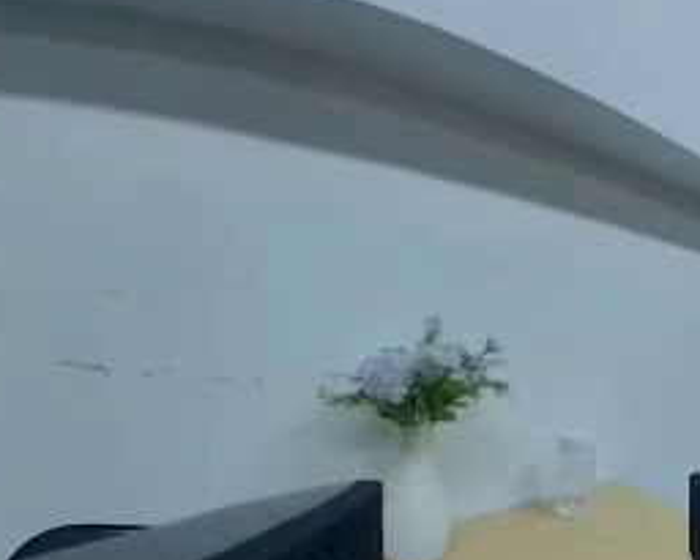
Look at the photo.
Measure how far the surface at (545, 353) and the surface at (329, 146) are from each other. Use millimeters.
526 mm
How far into the scene is the surface at (329, 146), counting from the camera? Use millimeters.
666 mm
Give me the depth of the surface at (540, 124). Use millimeters.
721 mm
camera to the surface at (206, 370) distance pls
Use millimeters.
598 mm
